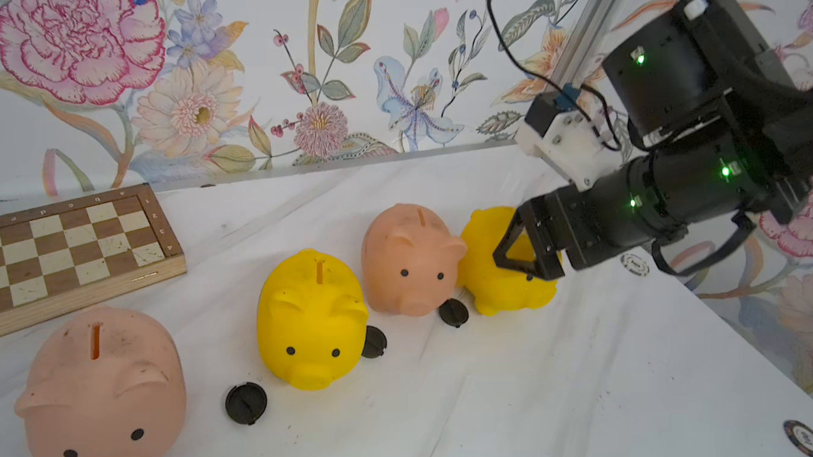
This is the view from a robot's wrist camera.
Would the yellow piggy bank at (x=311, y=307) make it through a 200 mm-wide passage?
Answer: yes
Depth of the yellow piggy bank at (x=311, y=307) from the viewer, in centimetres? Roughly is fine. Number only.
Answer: 32
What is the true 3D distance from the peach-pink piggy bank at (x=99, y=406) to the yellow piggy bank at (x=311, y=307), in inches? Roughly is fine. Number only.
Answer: 6
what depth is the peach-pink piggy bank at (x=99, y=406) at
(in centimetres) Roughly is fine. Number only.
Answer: 25
